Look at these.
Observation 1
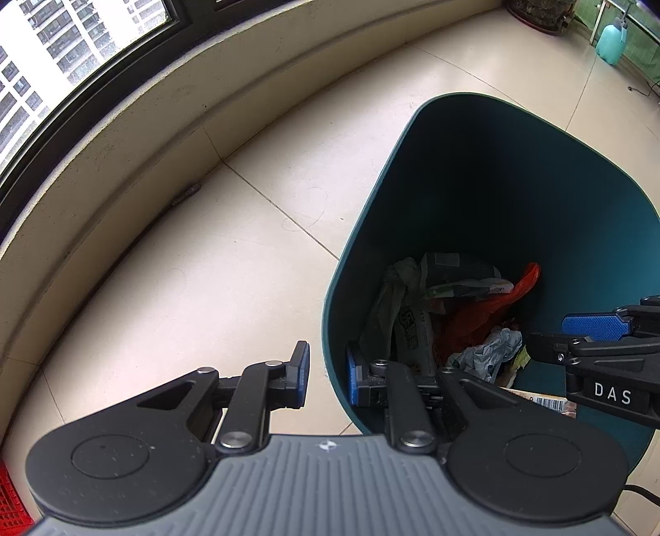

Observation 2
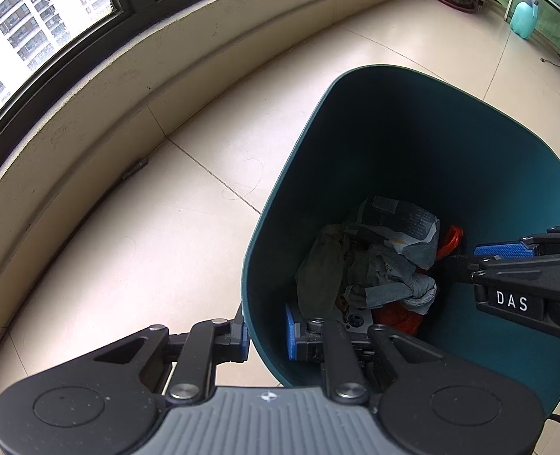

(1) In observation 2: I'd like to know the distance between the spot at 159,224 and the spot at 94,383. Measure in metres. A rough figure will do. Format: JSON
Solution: {"estimate_m": 0.45}
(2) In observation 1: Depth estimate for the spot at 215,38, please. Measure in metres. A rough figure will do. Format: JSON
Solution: {"estimate_m": 0.38}
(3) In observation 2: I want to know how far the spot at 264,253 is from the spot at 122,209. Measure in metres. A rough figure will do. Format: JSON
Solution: {"estimate_m": 0.46}
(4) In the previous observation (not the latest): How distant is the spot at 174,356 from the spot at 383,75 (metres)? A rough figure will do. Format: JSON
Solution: {"estimate_m": 0.71}
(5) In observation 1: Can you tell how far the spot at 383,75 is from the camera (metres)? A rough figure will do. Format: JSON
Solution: {"estimate_m": 0.59}
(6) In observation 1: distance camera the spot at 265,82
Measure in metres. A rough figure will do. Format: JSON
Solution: {"estimate_m": 0.49}
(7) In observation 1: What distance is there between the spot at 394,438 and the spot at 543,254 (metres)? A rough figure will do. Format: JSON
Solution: {"estimate_m": 0.30}
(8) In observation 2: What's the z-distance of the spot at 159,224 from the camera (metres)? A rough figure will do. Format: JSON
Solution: {"estimate_m": 0.47}
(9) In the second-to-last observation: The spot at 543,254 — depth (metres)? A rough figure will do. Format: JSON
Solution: {"estimate_m": 0.27}
